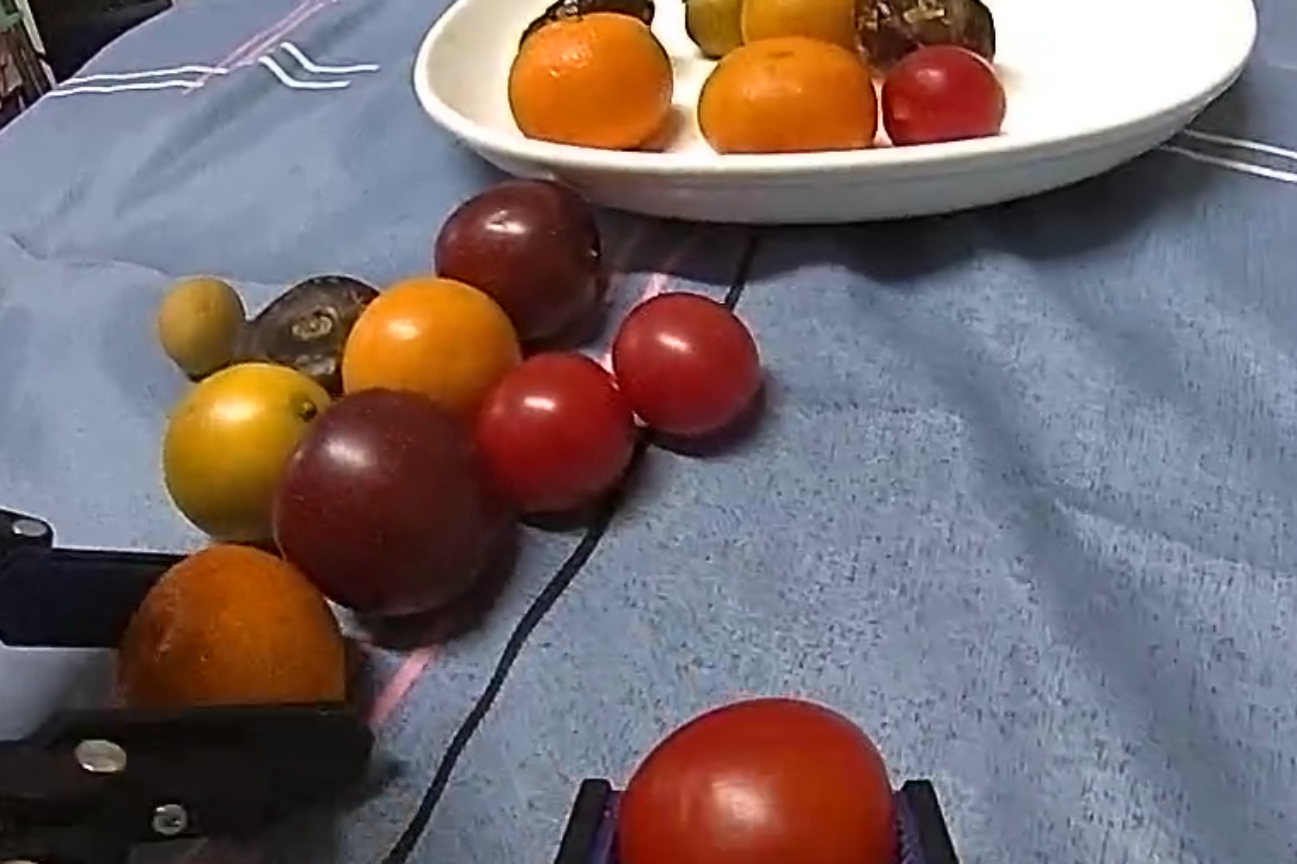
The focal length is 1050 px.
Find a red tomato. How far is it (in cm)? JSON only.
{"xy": [759, 829], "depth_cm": 10.1}
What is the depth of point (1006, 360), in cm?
20.7
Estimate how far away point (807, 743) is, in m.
0.108
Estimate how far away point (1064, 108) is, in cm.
26.7
